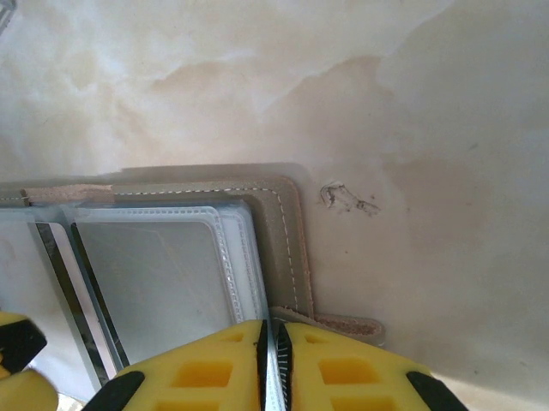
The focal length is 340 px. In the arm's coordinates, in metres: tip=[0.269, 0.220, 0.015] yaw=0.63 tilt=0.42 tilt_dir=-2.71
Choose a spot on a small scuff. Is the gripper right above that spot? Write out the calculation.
Small scuff: pixel (347, 199)
Going straight down, the gripper lands at: (280, 329)
Gap right in the picture ≈ 0.015 m
Gap up in the picture ≈ 0.040 m
Picture right, in the arm's axes = (cos(yaw), sin(yaw)) = (cos(0.63), sin(0.63)) = (0.808, 0.589)
Picture up, in the arm's axes = (-sin(yaw), cos(yaw)) = (-0.589, 0.808)
Move = gap right × picture right + gap up × picture up = 0.015 × (0.808, 0.589) + 0.040 × (-0.589, 0.808) = (-0.011, 0.041) m
New position = tip + move = (0.269, 0.220) + (-0.011, 0.041) = (0.258, 0.261) m
Distance to move = √((-0.011)² + 0.041²) = 0.042 m
Lined up (within 0.02 m)? 0.042 ≥ 0.02, so no
